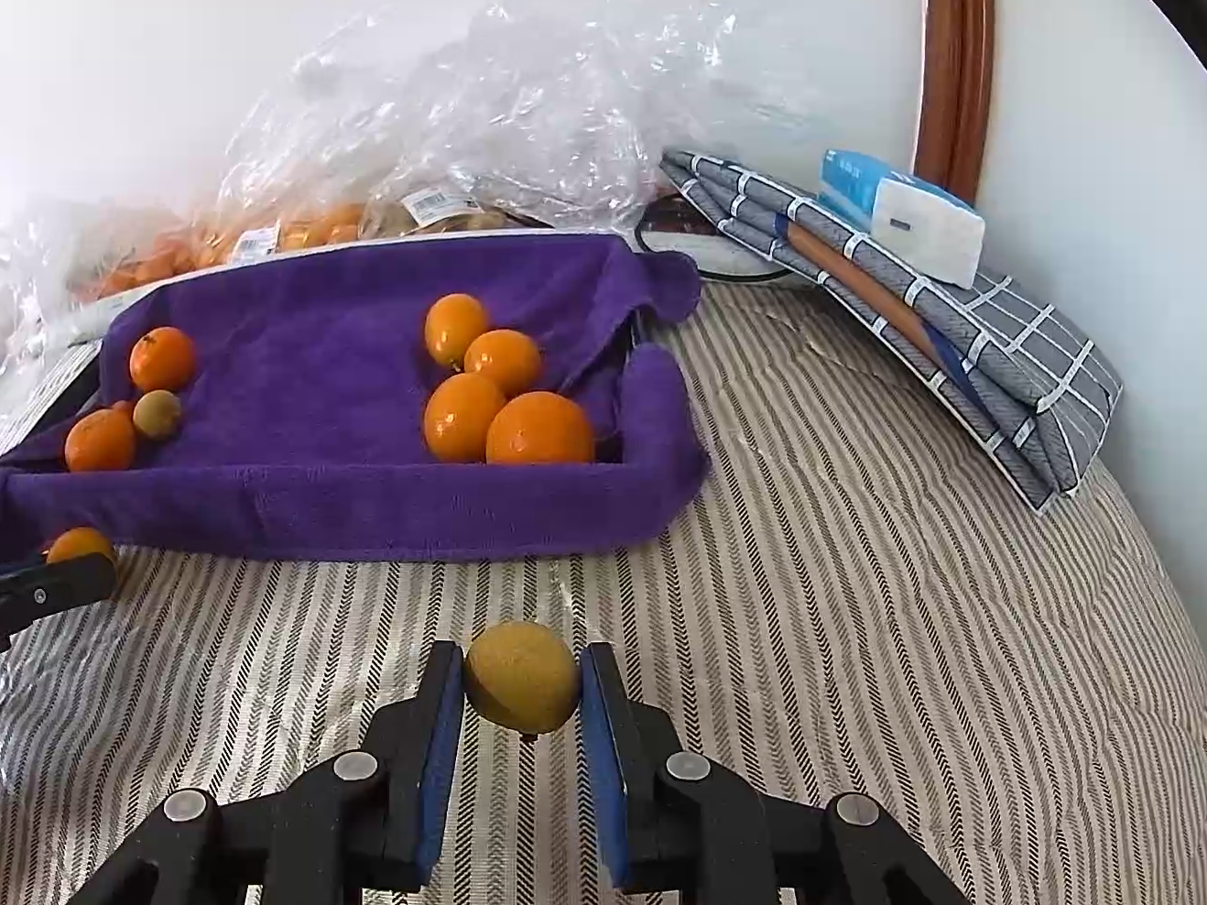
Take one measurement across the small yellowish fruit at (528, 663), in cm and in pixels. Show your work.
True size ≈ 2.3 cm
Edge pixels: (502, 727), (544, 625)
Apparent size = √((544 − 502)² + (727 − 625)²) = 110 px
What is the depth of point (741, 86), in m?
0.37
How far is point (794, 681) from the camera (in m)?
0.15
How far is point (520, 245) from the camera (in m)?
0.30
